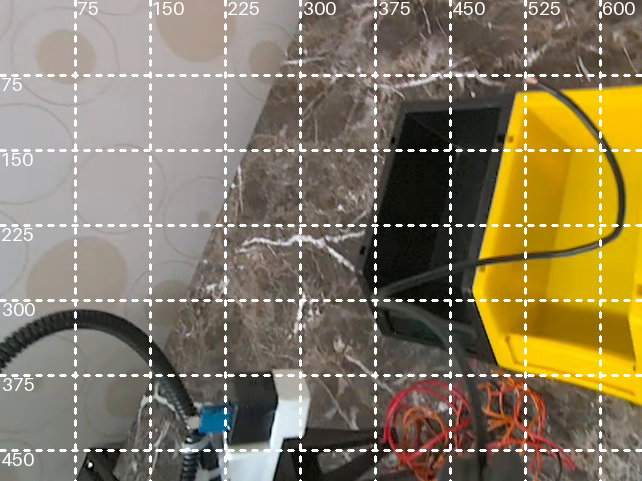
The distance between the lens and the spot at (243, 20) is 86.8 cm.
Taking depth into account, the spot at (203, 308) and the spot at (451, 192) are 37.7 cm apart.
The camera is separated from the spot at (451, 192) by 53.7 cm.
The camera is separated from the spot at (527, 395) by 43.6 cm.
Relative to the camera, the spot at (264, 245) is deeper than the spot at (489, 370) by 27.4 cm.
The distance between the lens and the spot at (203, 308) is 80.0 cm.
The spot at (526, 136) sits 40.7 cm from the camera.
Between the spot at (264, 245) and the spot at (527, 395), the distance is 38.2 cm.
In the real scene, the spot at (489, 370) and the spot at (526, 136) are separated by 17.4 cm, point to point.
